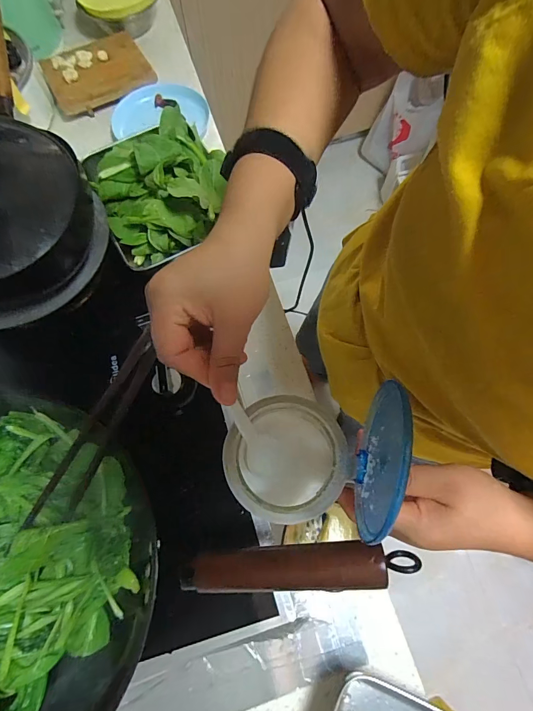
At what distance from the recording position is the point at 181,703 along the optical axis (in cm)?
39.3

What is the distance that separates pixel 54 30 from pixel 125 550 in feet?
3.274

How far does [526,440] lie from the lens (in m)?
0.227

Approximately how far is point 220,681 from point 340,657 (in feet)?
0.439

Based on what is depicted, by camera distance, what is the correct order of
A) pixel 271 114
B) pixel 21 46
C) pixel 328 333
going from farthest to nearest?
pixel 21 46, pixel 328 333, pixel 271 114

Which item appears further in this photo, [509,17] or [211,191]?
[211,191]

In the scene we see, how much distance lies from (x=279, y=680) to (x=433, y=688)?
995 mm

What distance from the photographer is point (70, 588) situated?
34.4 cm

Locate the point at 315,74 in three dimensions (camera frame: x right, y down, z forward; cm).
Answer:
(3.5, -20.5, 26.4)

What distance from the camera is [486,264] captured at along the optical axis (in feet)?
0.644

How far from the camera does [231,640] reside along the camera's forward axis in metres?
0.403

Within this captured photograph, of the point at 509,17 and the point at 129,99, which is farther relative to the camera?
the point at 129,99

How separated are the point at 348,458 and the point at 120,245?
17.31 inches

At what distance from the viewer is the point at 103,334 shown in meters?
0.601

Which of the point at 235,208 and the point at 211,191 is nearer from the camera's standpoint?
the point at 235,208

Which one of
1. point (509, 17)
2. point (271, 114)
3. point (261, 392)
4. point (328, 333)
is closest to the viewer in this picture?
point (509, 17)

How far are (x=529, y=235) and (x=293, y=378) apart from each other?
36.7cm

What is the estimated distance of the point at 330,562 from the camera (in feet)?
0.939

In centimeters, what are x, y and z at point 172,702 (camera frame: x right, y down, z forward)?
(-10.2, 37.7, 39.4)

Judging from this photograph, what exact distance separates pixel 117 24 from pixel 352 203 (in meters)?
1.157

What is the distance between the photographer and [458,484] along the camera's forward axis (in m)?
0.246

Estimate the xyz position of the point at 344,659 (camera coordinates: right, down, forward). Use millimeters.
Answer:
(87, 339, 403)

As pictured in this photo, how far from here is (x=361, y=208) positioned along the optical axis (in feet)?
5.525
